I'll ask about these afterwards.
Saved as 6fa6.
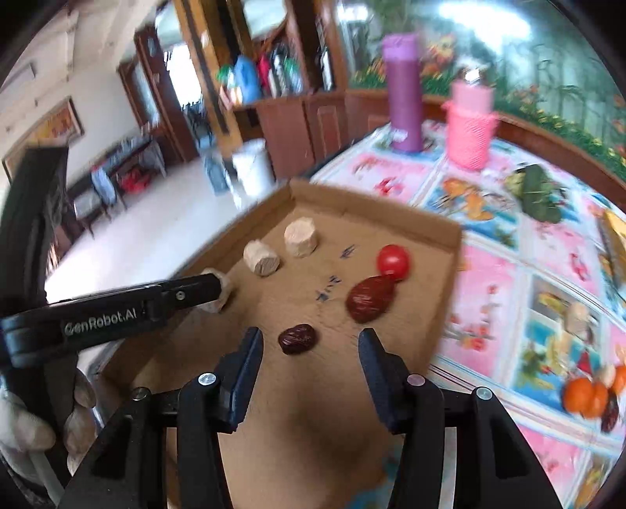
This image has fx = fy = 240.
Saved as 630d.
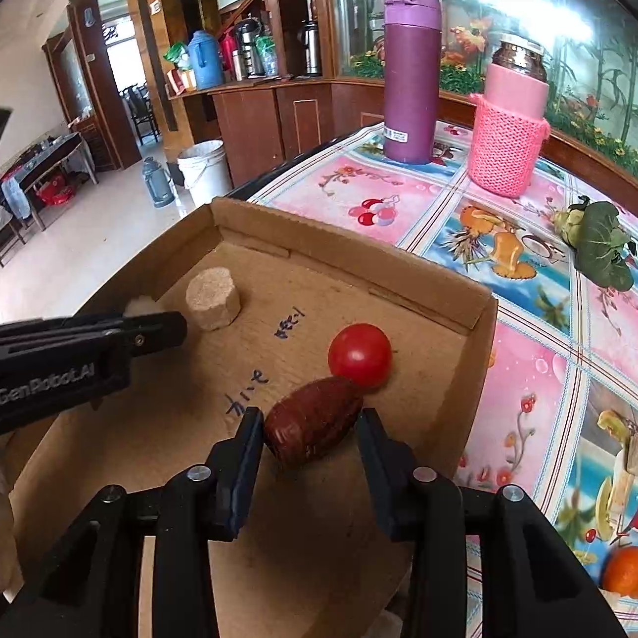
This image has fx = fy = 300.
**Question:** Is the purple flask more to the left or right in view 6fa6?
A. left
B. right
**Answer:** B

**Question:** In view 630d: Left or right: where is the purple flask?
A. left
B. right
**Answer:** B

